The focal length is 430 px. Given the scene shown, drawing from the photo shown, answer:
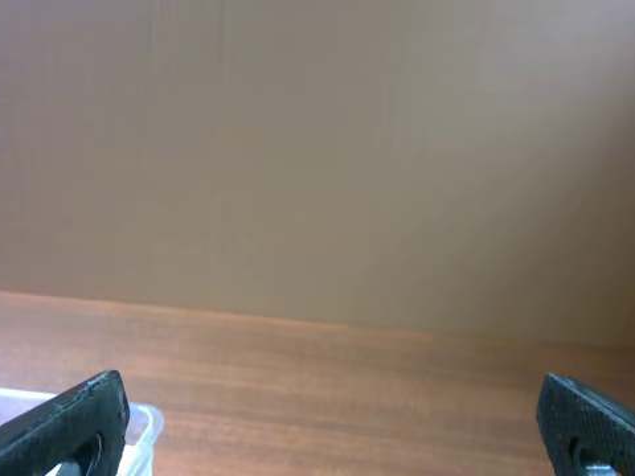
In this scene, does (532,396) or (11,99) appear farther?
(11,99)

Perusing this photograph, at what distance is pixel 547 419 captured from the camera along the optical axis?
0.090 meters

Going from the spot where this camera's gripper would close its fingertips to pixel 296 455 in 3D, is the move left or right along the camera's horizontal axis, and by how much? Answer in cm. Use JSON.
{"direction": "left", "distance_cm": 2.5}

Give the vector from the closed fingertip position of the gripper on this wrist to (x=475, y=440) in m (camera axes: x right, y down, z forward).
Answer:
(0.165, 0.185, 0.357)

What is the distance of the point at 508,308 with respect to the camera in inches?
25.58

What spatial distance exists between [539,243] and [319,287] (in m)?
0.335

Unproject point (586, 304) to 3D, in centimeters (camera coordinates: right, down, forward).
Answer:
(41.7, 10.4, 63.6)

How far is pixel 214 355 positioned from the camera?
589mm

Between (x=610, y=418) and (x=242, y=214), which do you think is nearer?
(x=610, y=418)

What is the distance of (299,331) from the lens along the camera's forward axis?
66.2cm

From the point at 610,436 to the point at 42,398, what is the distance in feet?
1.297

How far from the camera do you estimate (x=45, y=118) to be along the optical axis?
63.2 centimetres

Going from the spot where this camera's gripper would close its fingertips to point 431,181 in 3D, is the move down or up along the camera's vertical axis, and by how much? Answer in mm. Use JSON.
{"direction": "up", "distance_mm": 114}

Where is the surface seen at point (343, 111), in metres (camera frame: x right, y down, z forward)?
(0.036, -0.172, 0.583)

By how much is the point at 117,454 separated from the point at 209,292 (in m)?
0.614

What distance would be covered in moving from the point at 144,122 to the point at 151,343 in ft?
1.017

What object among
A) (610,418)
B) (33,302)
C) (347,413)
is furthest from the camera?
(33,302)

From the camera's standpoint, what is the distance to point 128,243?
68.1cm

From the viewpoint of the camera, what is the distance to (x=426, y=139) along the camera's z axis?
582 mm

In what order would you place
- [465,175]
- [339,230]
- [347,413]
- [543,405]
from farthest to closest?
[339,230] → [465,175] → [347,413] → [543,405]

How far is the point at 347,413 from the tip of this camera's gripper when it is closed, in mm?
428

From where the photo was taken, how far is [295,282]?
2.201 ft

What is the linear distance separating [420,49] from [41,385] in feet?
2.016

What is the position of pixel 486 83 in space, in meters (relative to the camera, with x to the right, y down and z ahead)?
(0.224, -0.204, 0.553)

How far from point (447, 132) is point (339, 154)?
0.152 m

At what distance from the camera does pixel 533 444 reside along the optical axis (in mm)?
448

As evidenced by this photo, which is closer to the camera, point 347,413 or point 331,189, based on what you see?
point 347,413
